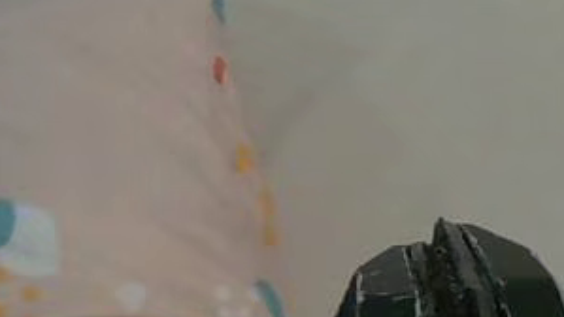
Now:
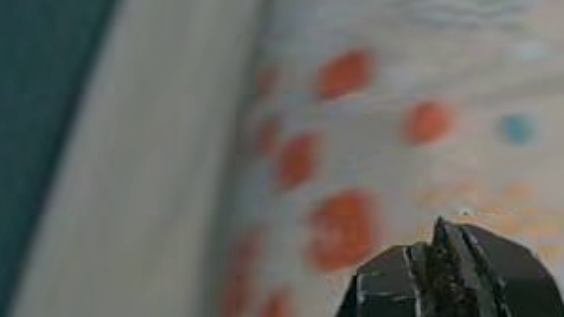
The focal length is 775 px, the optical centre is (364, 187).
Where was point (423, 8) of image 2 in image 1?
out of view
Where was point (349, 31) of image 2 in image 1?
out of view
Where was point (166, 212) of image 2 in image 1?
out of view
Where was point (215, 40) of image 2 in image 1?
out of view
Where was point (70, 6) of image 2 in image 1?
out of view
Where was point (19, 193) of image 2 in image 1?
out of view
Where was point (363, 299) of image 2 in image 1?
on the gripper
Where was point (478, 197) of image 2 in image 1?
out of view
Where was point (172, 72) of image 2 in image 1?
out of view
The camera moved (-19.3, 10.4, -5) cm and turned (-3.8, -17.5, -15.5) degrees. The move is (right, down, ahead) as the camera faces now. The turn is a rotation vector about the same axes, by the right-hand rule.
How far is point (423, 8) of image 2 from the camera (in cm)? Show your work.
Same point in image 1: out of view, so can't triangulate
Estimated depth ≈ 34.6 cm
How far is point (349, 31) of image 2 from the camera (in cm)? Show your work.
Same point in image 1: out of view, so can't triangulate
Estimated depth ≈ 35.9 cm
